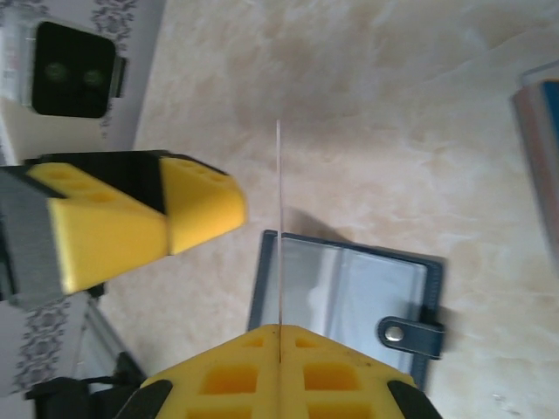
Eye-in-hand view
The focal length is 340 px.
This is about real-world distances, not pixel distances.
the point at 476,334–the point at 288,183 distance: 0.21 m
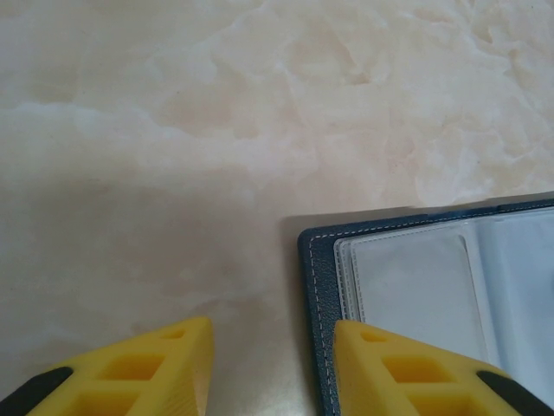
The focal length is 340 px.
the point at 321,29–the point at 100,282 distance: 0.12 m
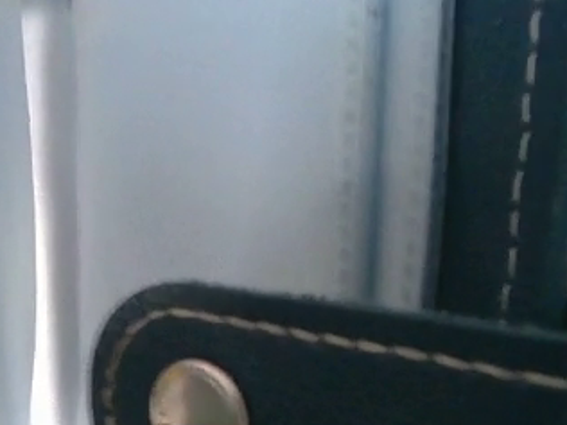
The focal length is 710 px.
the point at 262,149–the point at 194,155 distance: 0.01 m
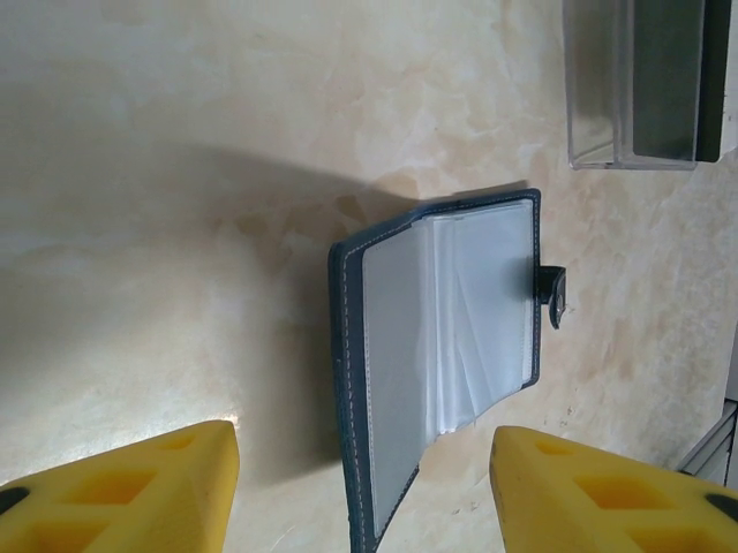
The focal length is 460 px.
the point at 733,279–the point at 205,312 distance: 0.61 m
